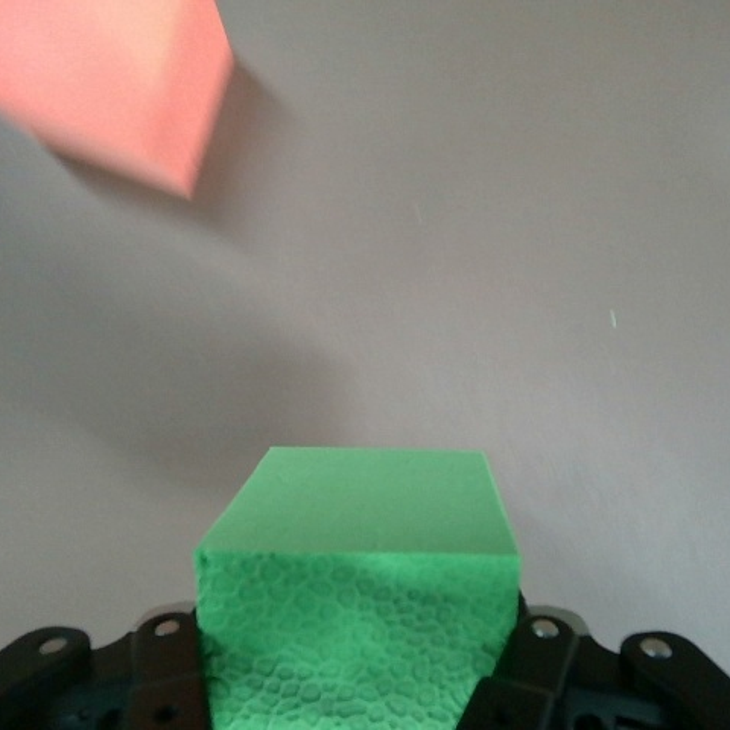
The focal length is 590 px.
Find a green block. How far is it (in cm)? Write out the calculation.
Location: (361, 569)
Edge pixels: (198, 589), (517, 589)
Apparent span = 517 - 198 = 319 px
Actual span ≈ 6.1 cm
Distance from the camera = focal length * actual span / apparent span = 590 * 6.1 / 319 = 11.3 cm
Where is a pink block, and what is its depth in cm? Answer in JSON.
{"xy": [117, 82], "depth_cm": 17.5}
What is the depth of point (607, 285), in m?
0.27
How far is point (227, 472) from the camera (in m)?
0.25
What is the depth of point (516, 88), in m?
0.25
